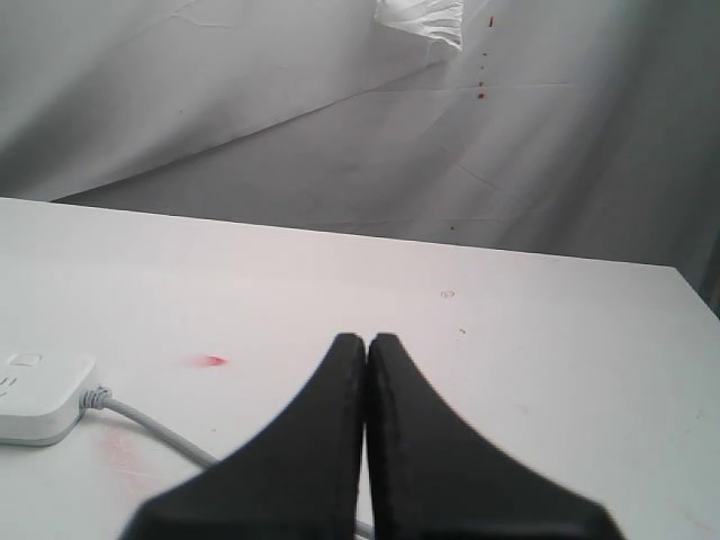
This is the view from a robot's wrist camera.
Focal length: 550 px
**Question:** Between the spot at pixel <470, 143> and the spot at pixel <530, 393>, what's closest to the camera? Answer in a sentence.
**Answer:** The spot at pixel <530, 393> is in front.

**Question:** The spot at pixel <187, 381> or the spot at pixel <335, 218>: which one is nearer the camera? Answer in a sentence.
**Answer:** I'd say the spot at pixel <187, 381>.

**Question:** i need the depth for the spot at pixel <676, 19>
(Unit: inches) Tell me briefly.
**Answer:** 37.0 inches, roughly.

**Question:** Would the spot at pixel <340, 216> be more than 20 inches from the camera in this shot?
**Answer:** Yes.

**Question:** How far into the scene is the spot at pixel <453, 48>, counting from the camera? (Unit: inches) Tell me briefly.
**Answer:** Somewhere near 37.9 inches.

